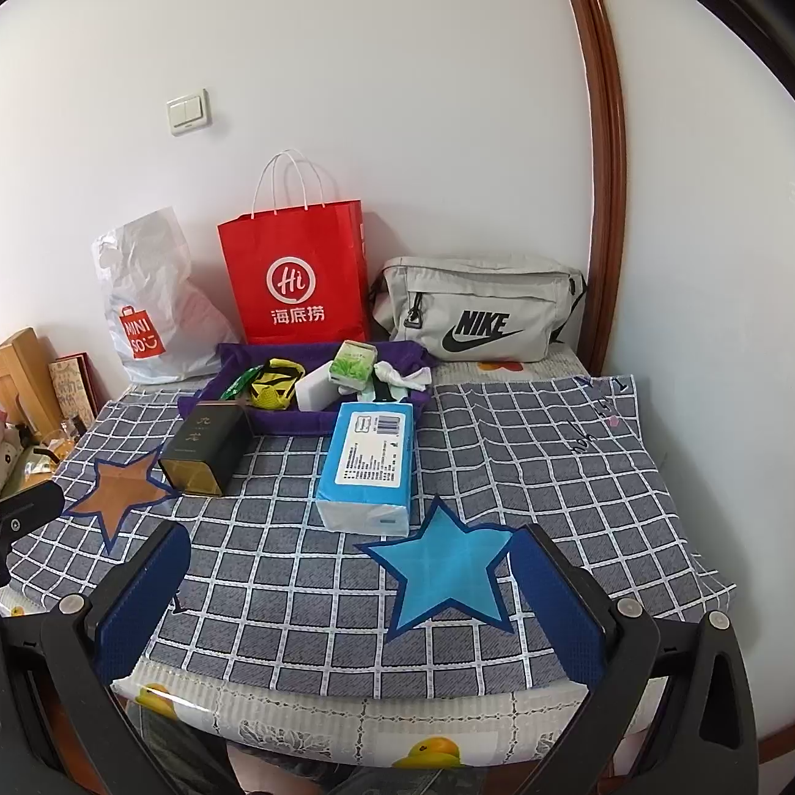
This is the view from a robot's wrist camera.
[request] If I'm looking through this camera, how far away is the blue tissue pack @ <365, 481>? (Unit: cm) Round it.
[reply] 37
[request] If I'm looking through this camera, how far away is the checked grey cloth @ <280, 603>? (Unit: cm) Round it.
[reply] 32
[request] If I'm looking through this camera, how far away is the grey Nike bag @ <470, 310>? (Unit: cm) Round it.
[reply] 59
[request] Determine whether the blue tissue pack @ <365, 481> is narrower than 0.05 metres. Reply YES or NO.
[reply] NO.
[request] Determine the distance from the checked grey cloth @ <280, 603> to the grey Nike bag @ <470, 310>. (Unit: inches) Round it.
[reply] 20
